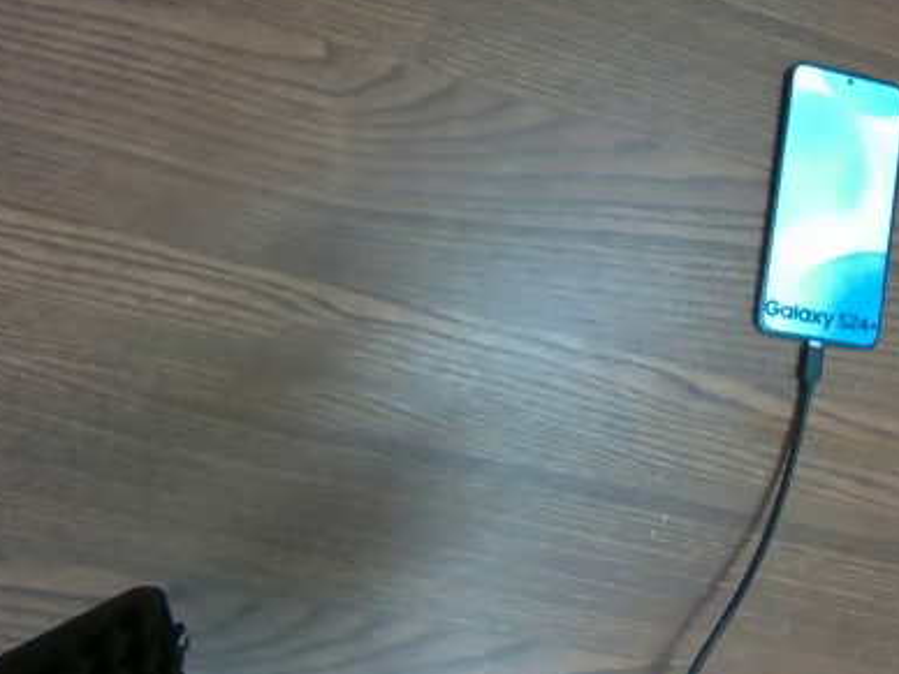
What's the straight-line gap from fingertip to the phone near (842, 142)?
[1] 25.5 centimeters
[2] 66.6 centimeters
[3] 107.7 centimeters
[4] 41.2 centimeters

4

